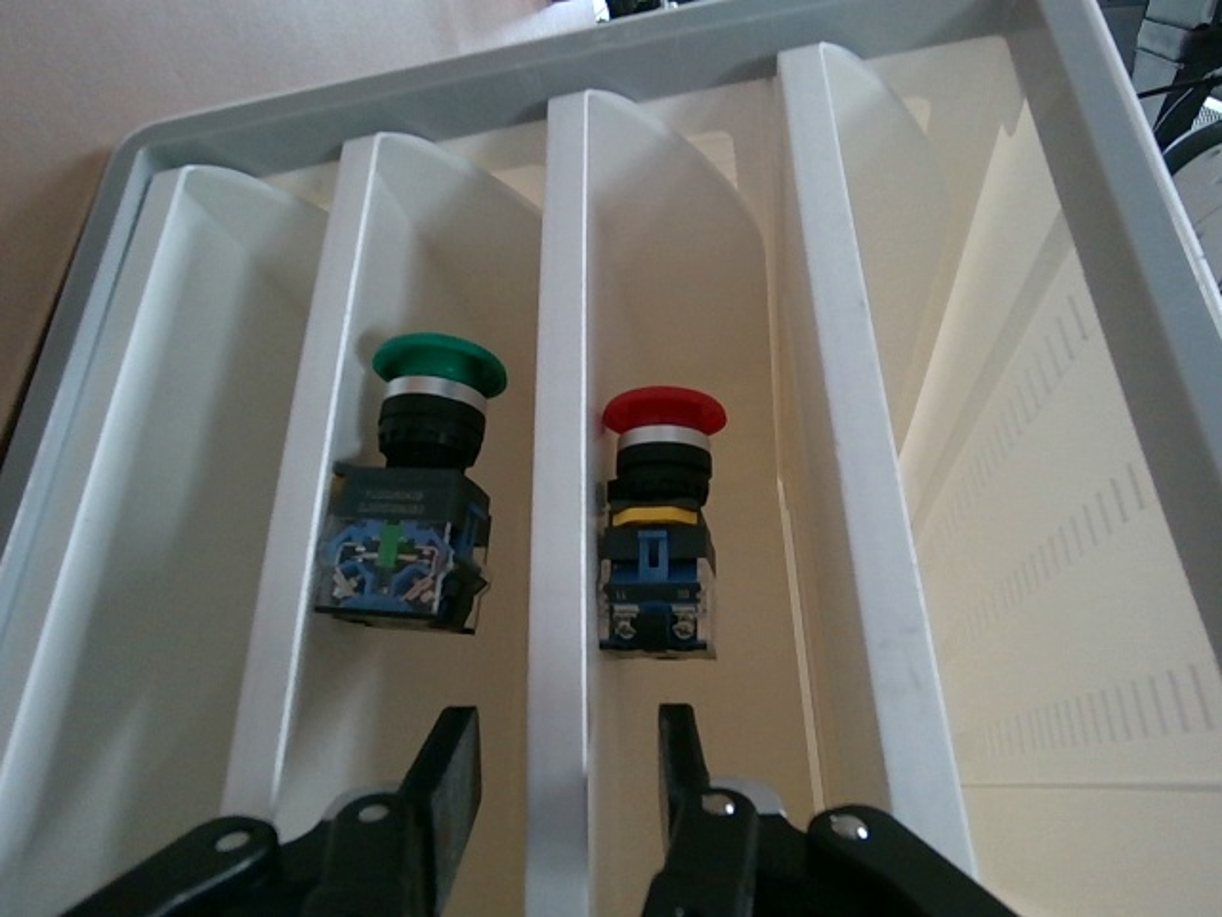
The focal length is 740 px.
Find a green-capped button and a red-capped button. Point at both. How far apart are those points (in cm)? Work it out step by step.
Green-capped button: pixel (409, 354), depth ~ 20.1 cm
Red-capped button: pixel (673, 405), depth ~ 20.5 cm
Offset in the image plane ~ 7.3 cm
Depth offset = 20.5 - 20.1 = 0.4 cm
Distance = sqrt(offset in the image plane**2 + depth offset**2) = sqrt(7.3**2 + 0.4**2) = 7.3 cm
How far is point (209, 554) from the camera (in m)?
0.231
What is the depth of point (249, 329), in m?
0.258
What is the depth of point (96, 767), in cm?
18.8
